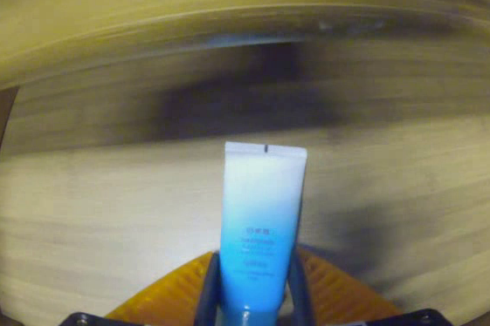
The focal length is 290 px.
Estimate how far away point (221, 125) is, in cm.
17.9
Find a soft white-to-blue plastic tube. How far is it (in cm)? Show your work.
Position in the image: (258, 234)
Endpoints: (220, 240), (294, 245)
Size in pixels = √((294 − 220)² + (245 − 240)²) = 74 px
Real size ≈ 3.4 cm
Distance from the camera = focal length × real size / size in pixels = 290 × 3.4 / 74 = 13.3 cm
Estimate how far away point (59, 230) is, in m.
0.157
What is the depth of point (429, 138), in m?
0.168
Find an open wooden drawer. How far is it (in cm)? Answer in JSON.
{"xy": [433, 208], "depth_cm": 15.2}
